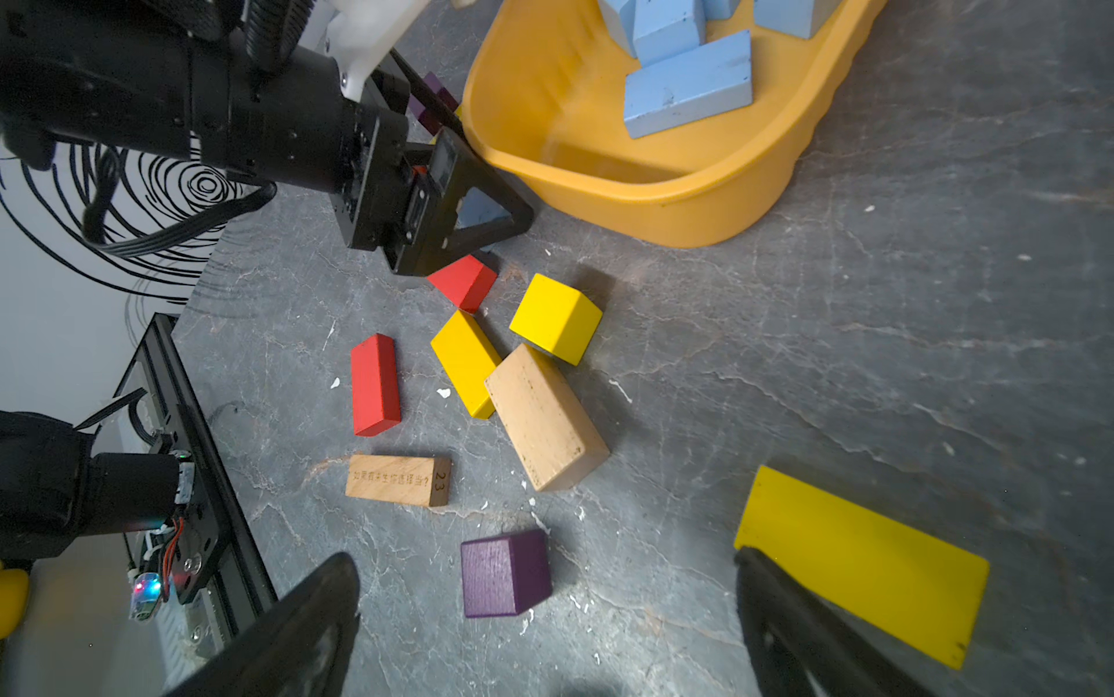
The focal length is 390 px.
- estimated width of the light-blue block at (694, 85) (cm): 3.3
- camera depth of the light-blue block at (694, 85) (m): 0.190
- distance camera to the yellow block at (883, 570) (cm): 12.0
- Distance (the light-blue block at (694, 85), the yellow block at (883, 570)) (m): 0.198
